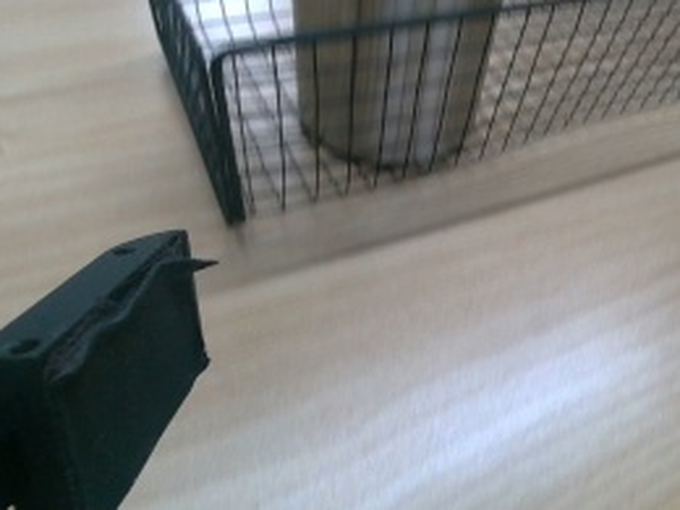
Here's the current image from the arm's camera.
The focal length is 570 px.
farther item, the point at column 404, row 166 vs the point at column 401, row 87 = the point at column 404, row 166
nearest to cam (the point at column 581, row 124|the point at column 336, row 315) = the point at column 336, row 315
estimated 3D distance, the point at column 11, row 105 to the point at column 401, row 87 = 0.184 metres
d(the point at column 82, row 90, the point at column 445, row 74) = 0.179 metres
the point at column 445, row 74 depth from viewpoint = 0.223 metres
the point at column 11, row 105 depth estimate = 0.283 metres
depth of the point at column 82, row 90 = 0.292 metres
